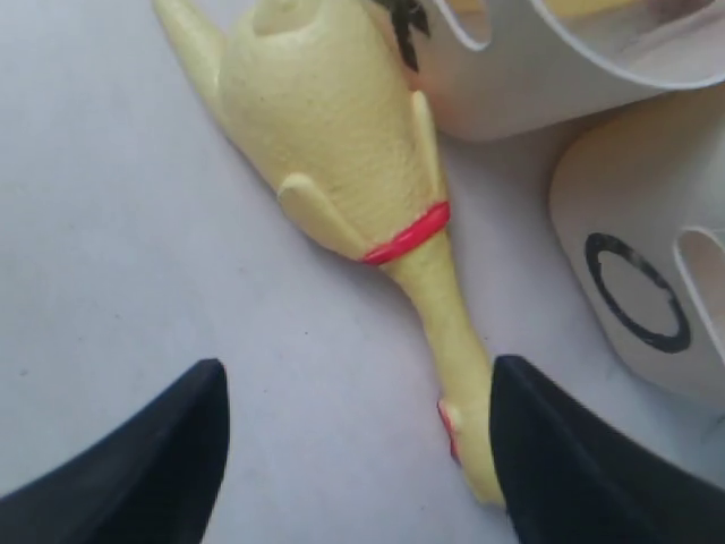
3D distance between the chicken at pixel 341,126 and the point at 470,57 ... 0.056 m
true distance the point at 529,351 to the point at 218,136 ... 0.204 m
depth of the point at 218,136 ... 0.278 m
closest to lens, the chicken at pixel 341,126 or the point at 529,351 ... the chicken at pixel 341,126
